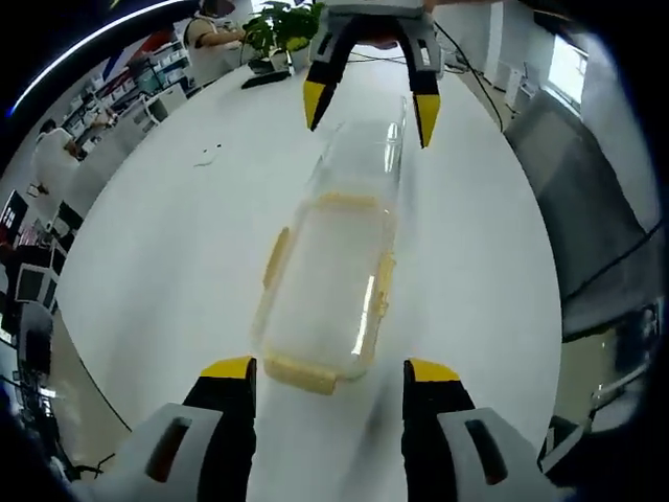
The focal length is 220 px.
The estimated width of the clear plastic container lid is 5 inches.
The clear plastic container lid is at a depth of 8 inches.
